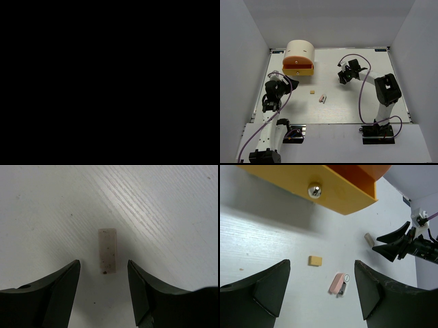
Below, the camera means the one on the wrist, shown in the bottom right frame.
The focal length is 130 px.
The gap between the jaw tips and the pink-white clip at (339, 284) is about 23 centimeters.
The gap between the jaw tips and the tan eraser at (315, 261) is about 19 centimeters.
